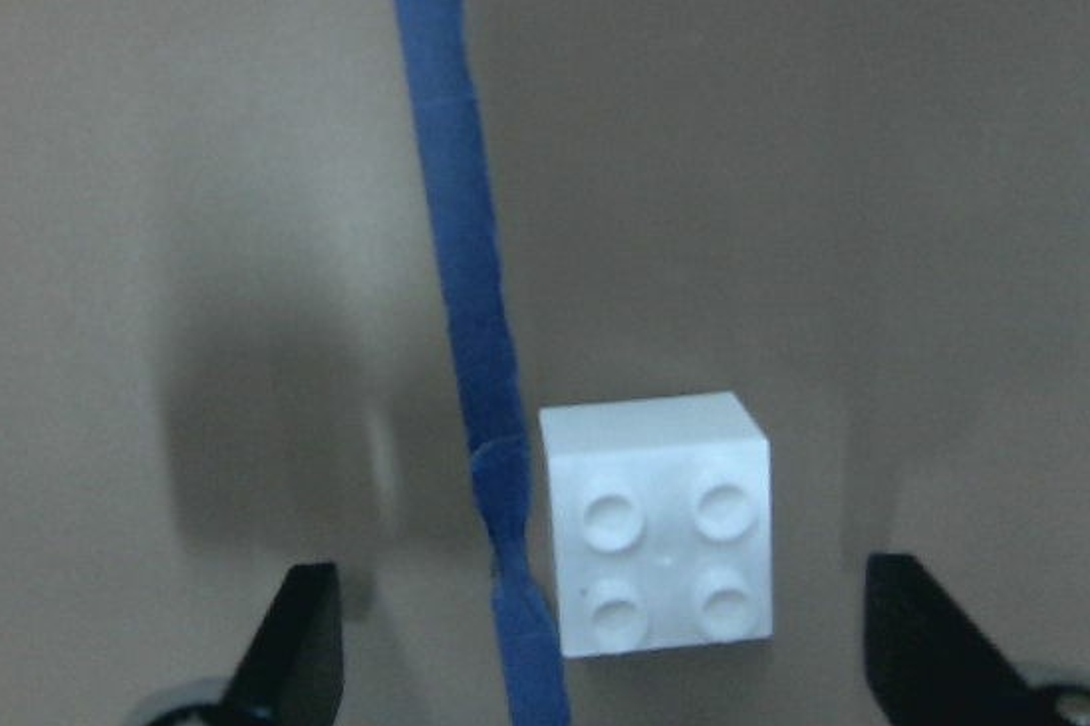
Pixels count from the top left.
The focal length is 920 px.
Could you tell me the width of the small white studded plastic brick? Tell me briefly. The small white studded plastic brick: about 0.032 metres.
